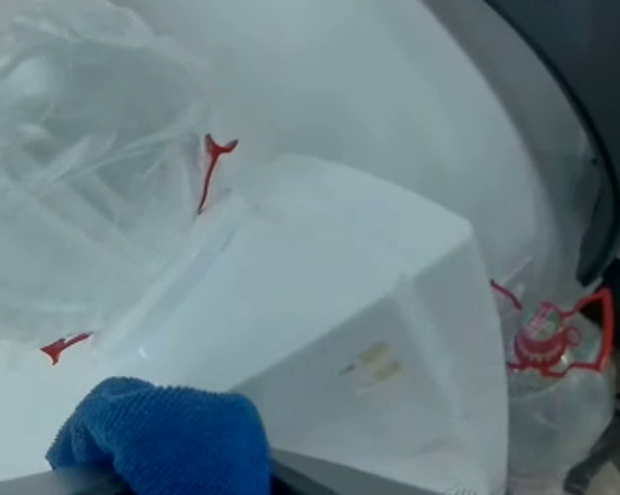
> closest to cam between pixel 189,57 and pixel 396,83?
pixel 189,57
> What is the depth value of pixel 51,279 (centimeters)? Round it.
10
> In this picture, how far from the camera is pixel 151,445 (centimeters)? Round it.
5
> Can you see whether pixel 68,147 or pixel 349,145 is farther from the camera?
pixel 349,145
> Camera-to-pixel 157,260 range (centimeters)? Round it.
14
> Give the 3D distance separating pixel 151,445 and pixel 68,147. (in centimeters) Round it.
11
